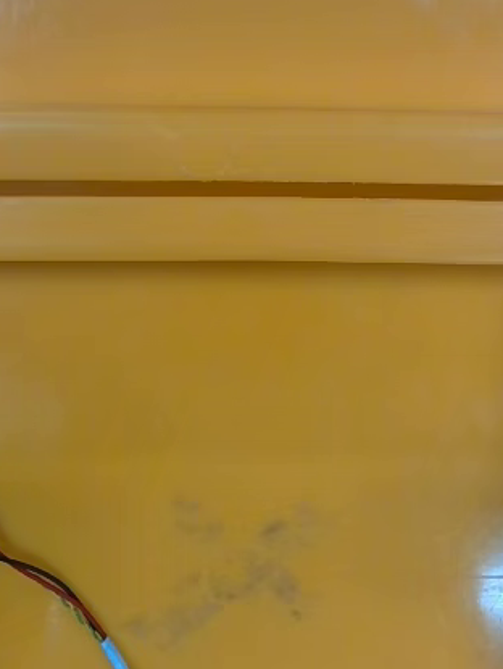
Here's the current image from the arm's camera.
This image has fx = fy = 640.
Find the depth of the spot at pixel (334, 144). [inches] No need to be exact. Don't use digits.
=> Six inches
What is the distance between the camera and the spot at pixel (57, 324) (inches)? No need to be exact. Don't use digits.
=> Nine inches
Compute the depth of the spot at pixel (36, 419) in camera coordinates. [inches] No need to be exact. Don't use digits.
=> Nine inches
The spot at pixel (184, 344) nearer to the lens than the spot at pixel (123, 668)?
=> Yes
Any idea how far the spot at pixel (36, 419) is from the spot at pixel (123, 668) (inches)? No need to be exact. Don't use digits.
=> Five inches
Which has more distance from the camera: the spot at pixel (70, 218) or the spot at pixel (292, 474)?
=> The spot at pixel (292, 474)
